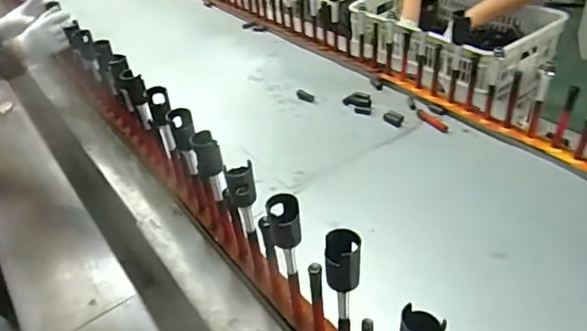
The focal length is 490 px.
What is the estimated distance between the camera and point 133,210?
105.3cm

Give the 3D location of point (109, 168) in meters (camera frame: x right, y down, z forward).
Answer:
(-0.468, 0.007, 1.229)

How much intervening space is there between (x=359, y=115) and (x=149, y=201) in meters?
0.61

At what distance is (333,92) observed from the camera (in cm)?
145.6

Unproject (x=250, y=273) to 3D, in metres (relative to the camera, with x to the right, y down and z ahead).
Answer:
(-0.076, 0.191, 0.868)

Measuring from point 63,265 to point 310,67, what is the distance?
952 mm

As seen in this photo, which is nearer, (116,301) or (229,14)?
(116,301)

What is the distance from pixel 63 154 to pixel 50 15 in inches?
20.03

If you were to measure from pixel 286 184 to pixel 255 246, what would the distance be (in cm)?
27.5

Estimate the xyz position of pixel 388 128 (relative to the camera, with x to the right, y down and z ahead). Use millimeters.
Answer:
(250, -97, 1293)

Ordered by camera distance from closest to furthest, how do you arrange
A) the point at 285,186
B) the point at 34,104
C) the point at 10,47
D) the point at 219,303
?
the point at 219,303, the point at 285,186, the point at 10,47, the point at 34,104

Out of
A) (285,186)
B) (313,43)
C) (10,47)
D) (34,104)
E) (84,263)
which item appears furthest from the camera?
(34,104)

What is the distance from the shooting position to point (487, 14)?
5.630ft

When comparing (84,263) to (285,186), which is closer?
(285,186)

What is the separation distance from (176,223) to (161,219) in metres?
0.04

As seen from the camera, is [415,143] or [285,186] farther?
[415,143]

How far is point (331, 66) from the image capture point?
5.334 feet

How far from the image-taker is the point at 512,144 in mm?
1217

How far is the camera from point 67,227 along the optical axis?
134.3 centimetres

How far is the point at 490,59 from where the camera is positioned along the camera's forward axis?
1205 millimetres

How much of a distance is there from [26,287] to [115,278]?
9.01 inches

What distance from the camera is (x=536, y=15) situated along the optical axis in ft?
5.39

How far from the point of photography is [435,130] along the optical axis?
1269mm
